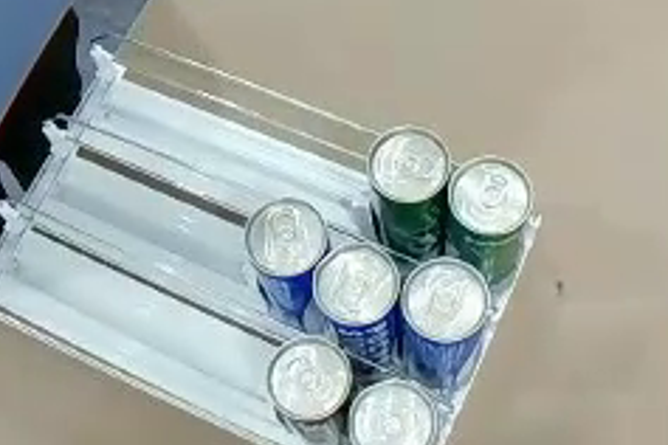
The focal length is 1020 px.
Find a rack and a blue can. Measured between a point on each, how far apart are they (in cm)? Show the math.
Rack: pixel (119, 266), depth: about 76.4 cm
Blue can: pixel (356, 280), depth: about 59.7 cm
Difference across the image: about 17.2 cm
Depth difference = 76.4 - 59.7 = 16.7 cm
Distance = sqrt(difference across the image^2 + depth difference^2) = sqrt(17.2^2 + 16.7^2) = 24.0 cm
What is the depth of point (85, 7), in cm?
197.3
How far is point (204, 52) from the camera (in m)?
0.830
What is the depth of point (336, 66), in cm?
81.2
